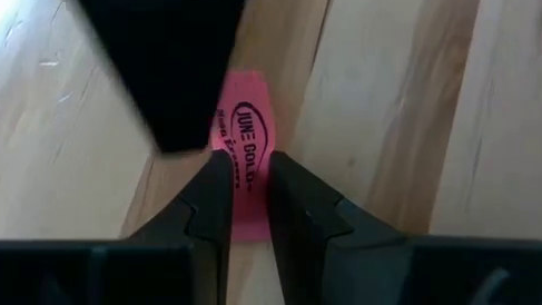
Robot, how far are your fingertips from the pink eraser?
13 mm.

